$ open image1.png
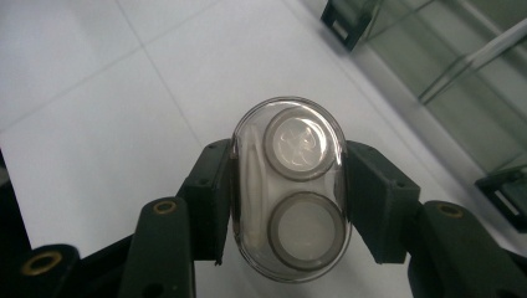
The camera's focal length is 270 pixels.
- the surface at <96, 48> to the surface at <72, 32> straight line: 2.4 cm
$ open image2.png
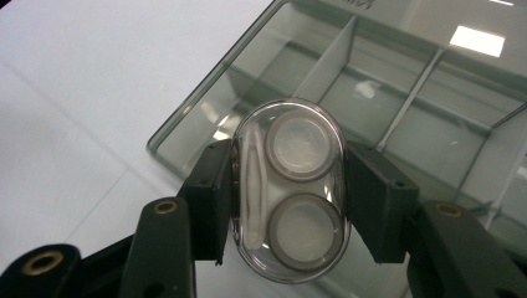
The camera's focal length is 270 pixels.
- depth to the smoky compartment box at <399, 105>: 17.1 cm
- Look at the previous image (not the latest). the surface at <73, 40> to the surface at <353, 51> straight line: 18.3 cm
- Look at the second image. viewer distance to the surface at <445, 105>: 16.5 cm
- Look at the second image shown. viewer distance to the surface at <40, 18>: 25.6 cm
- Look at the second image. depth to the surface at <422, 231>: 6.1 cm
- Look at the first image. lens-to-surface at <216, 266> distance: 13.4 cm
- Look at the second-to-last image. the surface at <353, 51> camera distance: 15.7 cm
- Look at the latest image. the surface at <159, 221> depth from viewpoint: 6.0 cm
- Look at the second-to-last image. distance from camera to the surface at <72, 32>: 18.3 cm
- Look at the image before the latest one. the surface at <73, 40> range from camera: 18.2 cm
